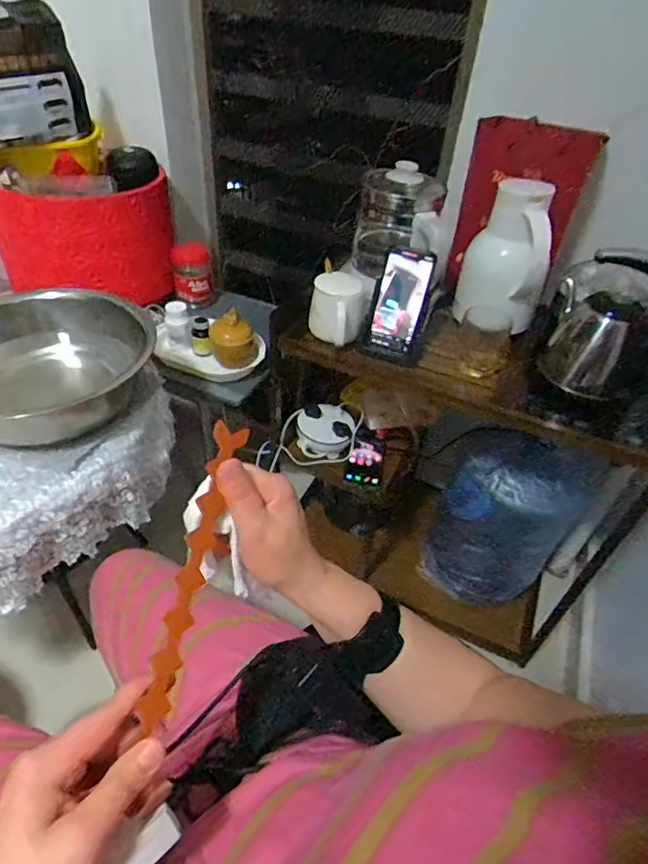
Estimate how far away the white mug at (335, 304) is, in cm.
87.8
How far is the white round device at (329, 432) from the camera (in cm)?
112.8
